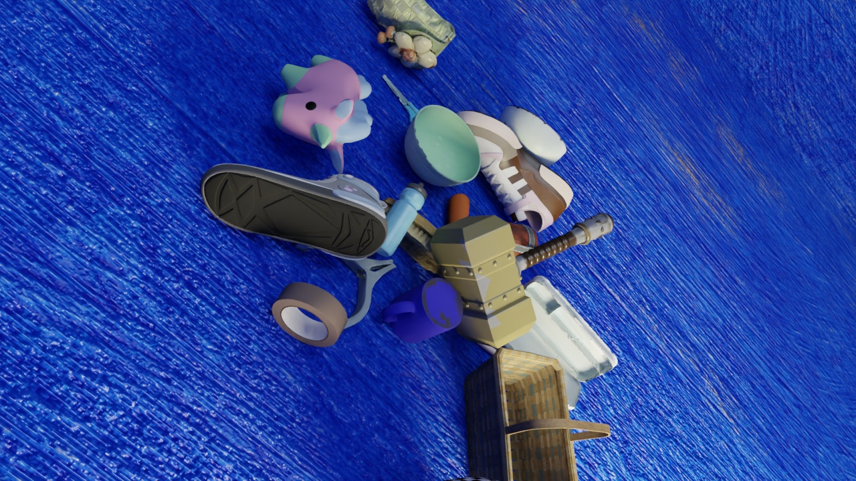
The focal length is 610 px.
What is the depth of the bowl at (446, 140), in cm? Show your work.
Edge pixels: (442, 106), (442, 186)
Physical size ≈ 14.3 cm
Size in pixels = 186 - 106 = 80 px
Distance from the camera = focal length × physical size / size in pixels = 610 × 14.3 / 80 = 109.0 cm
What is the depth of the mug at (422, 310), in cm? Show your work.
Edge pixels: (391, 329), (459, 294)
Physical size ≈ 11.4 cm
Size in pixels = √((459 - 391)² + (329 - 294)²) = 76 px
Distance from the camera = focal length × physical size / size in pixels = 610 × 11.4 / 76 = 91.5 cm
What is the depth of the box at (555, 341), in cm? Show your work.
Edge pixels: (525, 284), (611, 369)
Physical size ≈ 20.8 cm
Size in pixels = √((611 - 525)² + (369 - 284)²) = 121 px
Distance from the camera = focal length × physical size / size in pixels = 610 × 20.8 / 121 = 104.9 cm
